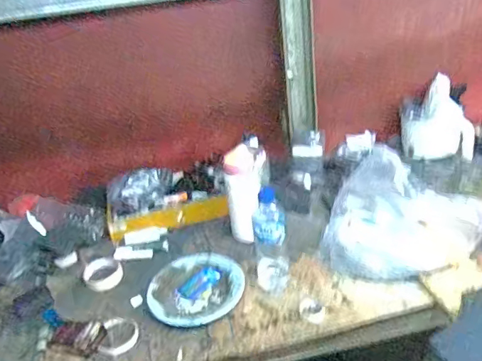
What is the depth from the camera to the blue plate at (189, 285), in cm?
96.8
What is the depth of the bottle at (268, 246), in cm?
93.5
